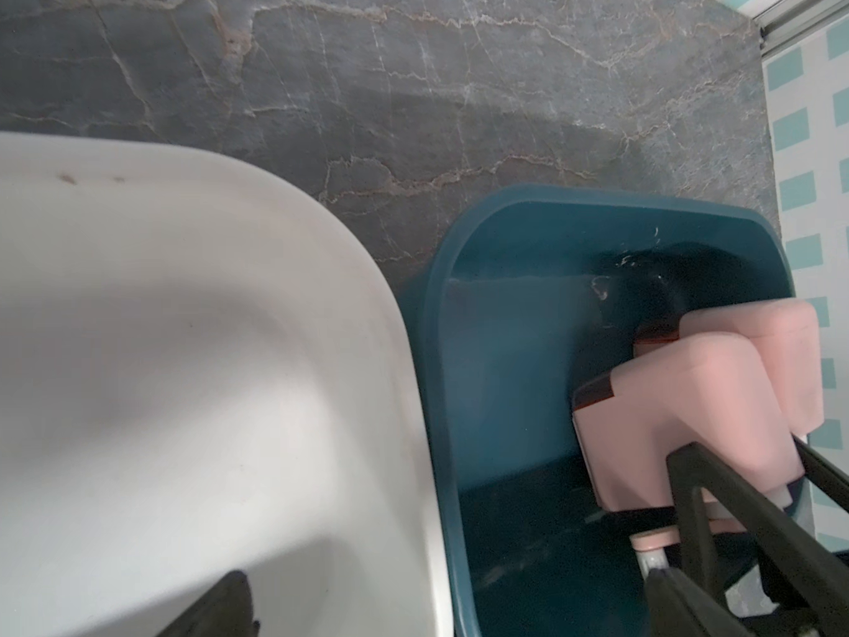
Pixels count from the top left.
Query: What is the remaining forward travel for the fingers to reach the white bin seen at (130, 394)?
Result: 5.1 centimetres
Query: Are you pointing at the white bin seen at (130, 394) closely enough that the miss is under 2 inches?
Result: no
